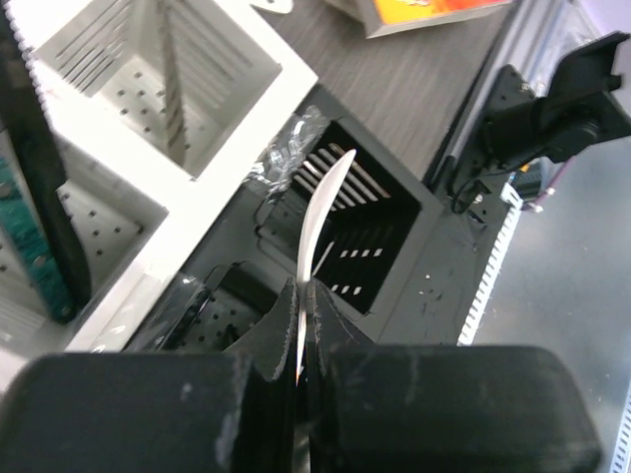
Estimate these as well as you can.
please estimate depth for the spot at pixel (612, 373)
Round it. The depth is 22 in.
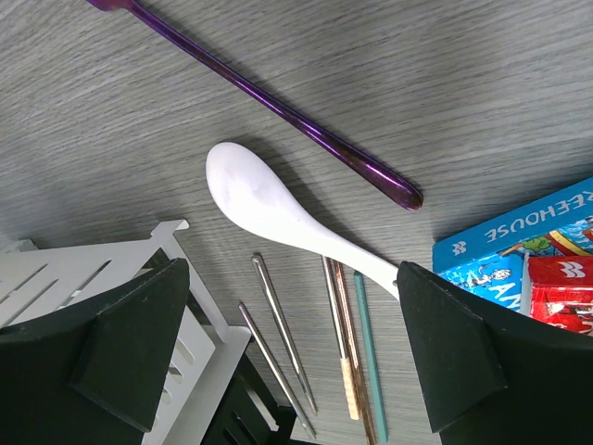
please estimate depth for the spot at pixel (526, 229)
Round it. The depth is 5 in.
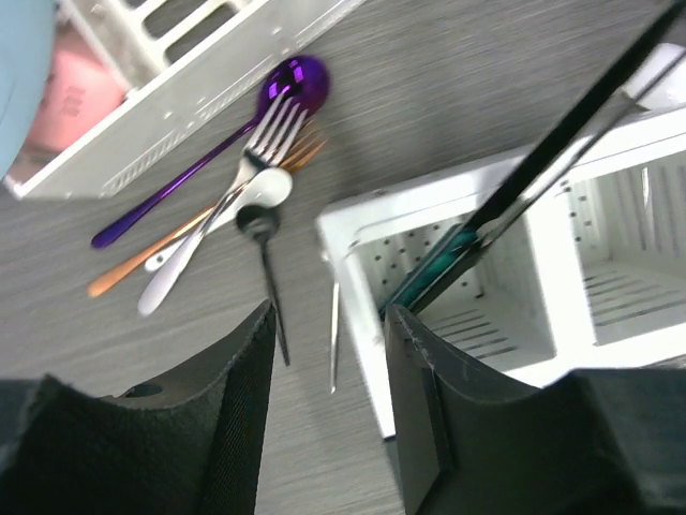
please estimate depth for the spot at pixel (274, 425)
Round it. The depth is 13 in.
